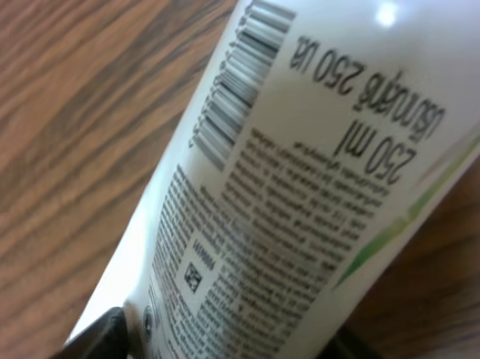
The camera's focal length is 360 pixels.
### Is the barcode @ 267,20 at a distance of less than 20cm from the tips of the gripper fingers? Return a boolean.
True

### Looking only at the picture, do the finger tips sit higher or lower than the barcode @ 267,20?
Lower

